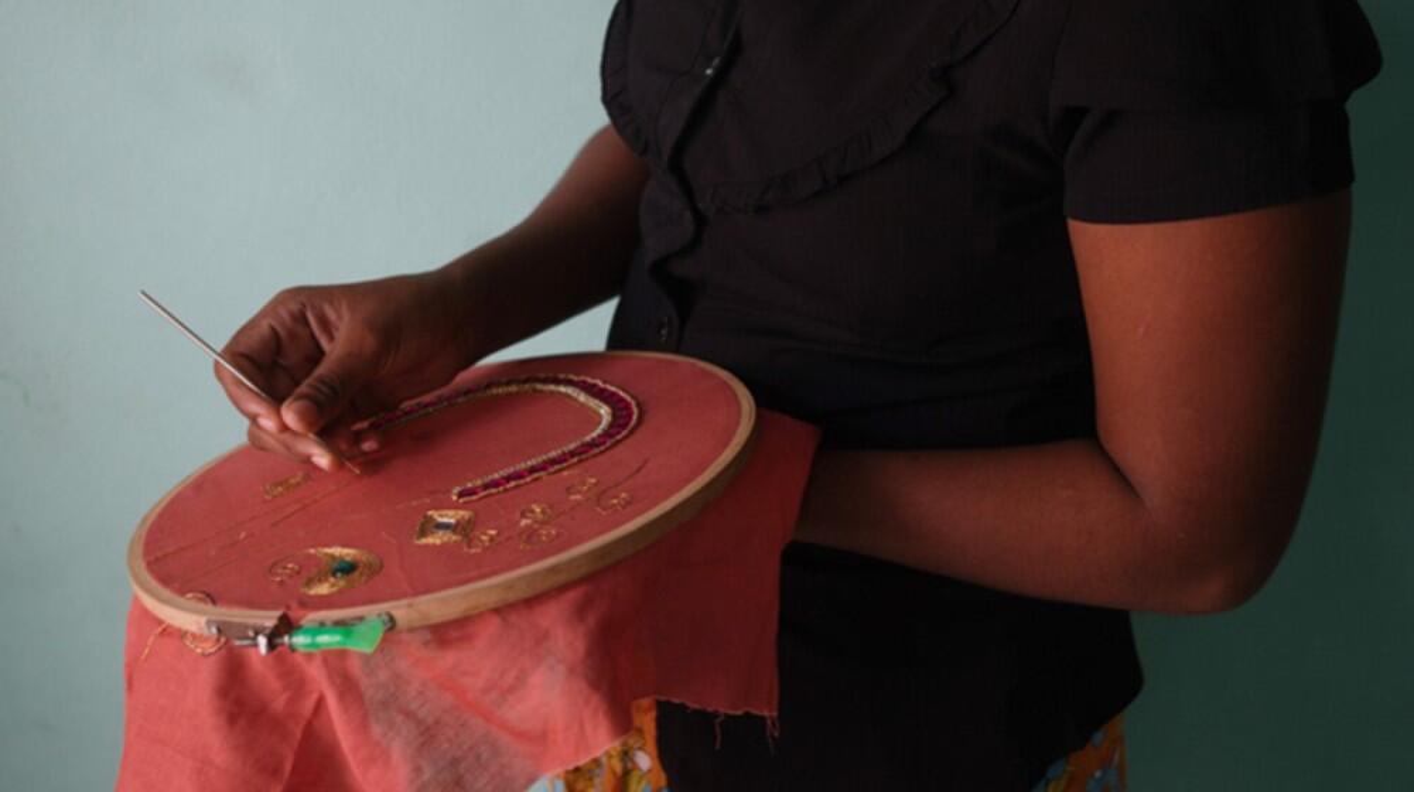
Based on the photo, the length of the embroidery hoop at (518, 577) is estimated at 241 millimeters.
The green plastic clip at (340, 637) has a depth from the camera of 714 millimeters.
